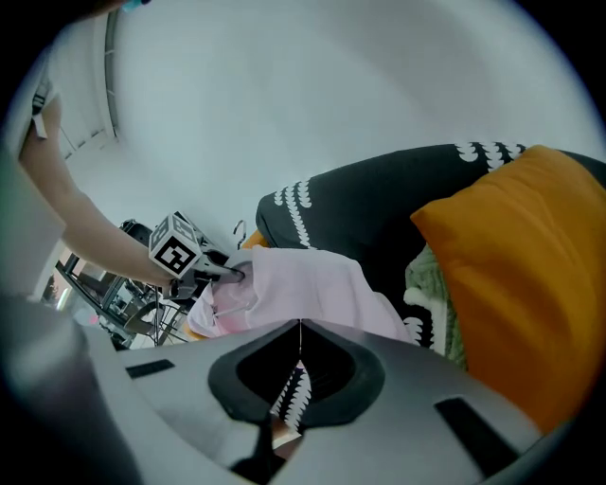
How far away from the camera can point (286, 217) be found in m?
0.546

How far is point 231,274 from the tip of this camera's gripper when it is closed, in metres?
0.224

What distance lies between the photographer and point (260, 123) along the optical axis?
15.59 inches

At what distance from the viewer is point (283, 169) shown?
0.492 m

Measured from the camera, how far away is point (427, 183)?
0.244 m

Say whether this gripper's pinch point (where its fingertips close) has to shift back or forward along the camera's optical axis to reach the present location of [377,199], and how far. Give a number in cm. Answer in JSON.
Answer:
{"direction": "forward", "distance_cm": 22.6}

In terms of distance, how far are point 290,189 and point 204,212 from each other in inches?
40.00

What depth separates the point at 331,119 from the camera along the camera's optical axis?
311 millimetres

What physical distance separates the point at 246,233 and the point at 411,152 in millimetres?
1000

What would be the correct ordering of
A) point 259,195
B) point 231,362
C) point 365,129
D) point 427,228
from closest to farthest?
1. point 231,362
2. point 427,228
3. point 365,129
4. point 259,195

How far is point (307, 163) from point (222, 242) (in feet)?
4.314

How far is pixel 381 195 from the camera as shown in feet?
1.056

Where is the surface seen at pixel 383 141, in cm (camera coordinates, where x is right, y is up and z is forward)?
(20.3, 25.9, 28.8)

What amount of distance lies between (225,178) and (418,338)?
0.955m

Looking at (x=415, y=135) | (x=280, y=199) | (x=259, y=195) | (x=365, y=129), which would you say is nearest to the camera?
(x=415, y=135)

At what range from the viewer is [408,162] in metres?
0.257

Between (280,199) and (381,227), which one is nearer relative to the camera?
(381,227)

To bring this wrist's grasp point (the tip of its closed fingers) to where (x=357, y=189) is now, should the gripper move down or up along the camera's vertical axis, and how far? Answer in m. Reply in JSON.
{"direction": "up", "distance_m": 0.197}

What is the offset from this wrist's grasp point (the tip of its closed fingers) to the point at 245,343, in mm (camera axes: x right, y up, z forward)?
(-24, 0, -41)

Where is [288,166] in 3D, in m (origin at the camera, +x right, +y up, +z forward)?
(-0.054, 0.279, 0.474)

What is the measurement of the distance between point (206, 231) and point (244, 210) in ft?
3.173

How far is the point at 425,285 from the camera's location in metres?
0.222

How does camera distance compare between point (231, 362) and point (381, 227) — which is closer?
point (231, 362)

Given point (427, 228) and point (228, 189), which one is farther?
point (228, 189)

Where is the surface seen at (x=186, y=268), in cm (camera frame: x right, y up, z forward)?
(-20.5, -4.3, 20.8)

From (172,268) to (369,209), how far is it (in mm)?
452

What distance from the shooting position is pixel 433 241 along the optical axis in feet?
0.633
